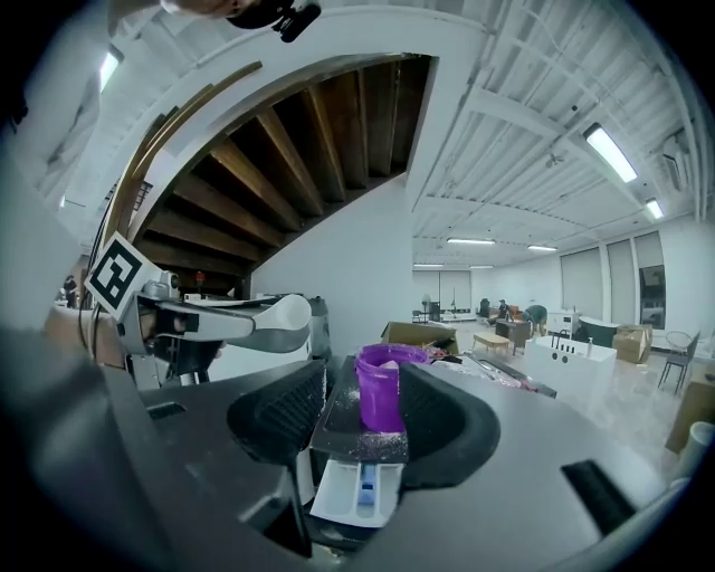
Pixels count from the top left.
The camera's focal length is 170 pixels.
point-to-point distance the tub at 381,394–the spot at pixel 397,311 (meters): 1.47
the spot at pixel 455,283 behind the spot at pixel 416,198 (depth) (meters): 2.53
dist the spot at pixel 222,161 to the spot at pixel 416,198 (meters): 2.07
the tub at 381,394 range from camera (meters): 0.30
the spot at pixel 455,236 observed depth (meters): 3.58
camera range to the spot at pixel 397,311 (meters): 1.72
sensor-to-spot at pixel 208,208 distance (meters): 0.79
